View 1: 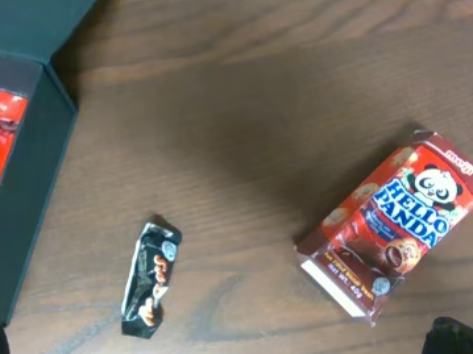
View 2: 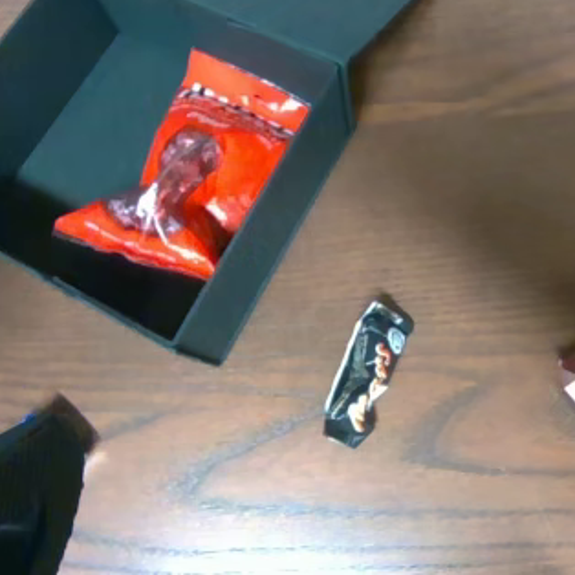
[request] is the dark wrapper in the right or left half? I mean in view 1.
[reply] Left.
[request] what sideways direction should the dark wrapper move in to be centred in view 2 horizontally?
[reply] Left.
